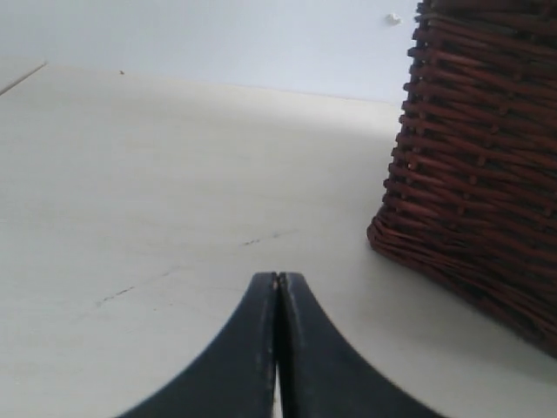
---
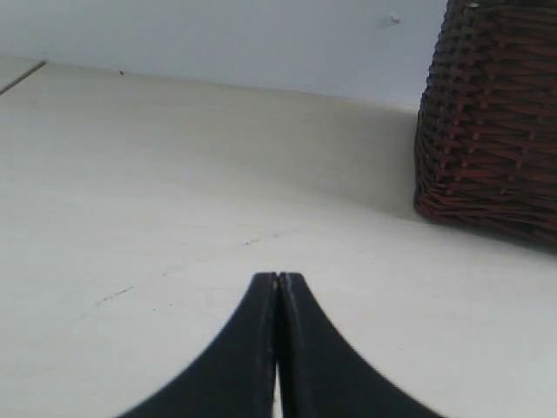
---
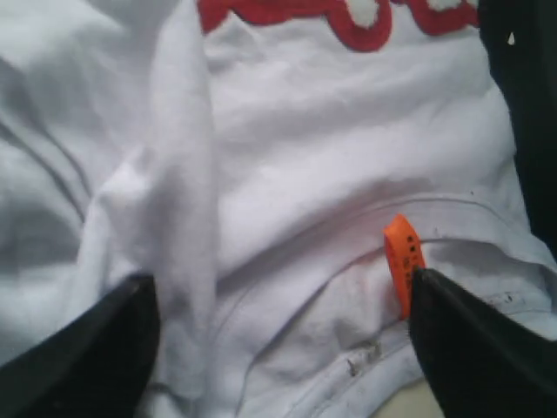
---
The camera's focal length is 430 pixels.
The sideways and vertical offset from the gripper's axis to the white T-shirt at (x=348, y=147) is 2.7 centimetres to the right and 2.7 centimetres up.
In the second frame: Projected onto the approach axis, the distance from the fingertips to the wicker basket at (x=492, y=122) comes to 27.0 centimetres.
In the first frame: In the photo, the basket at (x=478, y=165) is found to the right of the gripper.
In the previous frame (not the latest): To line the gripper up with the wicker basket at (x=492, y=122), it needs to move 18.5 centimetres to the right.
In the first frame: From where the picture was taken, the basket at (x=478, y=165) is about 26.1 centimetres away.
